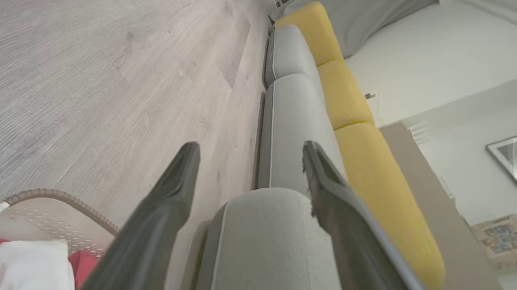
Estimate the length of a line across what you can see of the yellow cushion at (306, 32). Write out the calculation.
Real size ≈ 64.8 cm
Opposite edges: (296, 10), (321, 64)
Apparent size = √((321 − 296)² + (64 − 10)²) = 60 px
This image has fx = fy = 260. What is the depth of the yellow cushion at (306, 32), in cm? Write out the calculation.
Depth = focal length × real size ÷ apparent size = 260 × 64.8 ÷ 60 = 280.8 cm
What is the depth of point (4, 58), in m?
0.477
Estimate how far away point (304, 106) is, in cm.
147.4
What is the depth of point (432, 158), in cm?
212.0
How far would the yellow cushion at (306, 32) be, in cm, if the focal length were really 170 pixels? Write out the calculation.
Depth = focal length × real size ÷ apparent size = 170 × 64.8 ÷ 60 = 183.6 cm
